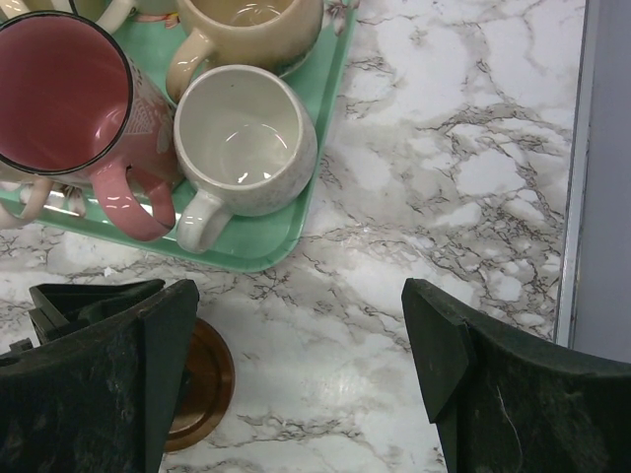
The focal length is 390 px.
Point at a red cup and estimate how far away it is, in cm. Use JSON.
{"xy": [86, 120], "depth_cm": 28.5}
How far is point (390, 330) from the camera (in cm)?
32.0
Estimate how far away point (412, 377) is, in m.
0.32
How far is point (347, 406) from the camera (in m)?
0.32
